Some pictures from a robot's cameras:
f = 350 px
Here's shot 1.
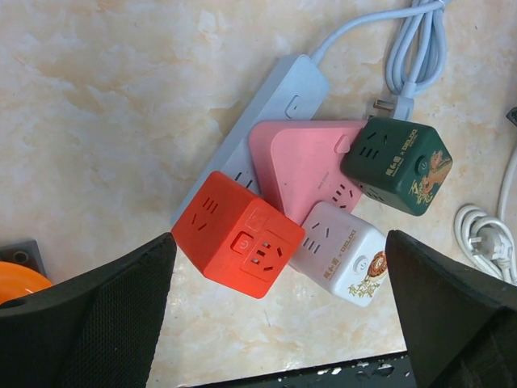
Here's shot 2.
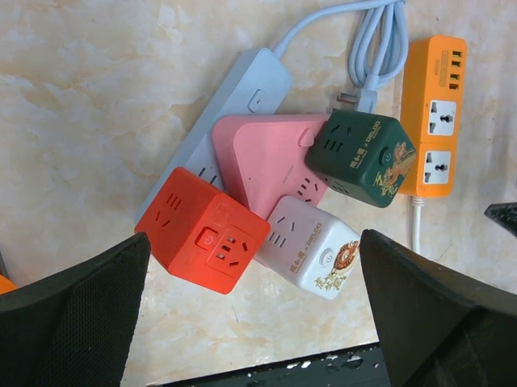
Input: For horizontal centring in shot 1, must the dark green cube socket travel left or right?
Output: left
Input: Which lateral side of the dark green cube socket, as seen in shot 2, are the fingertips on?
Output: left
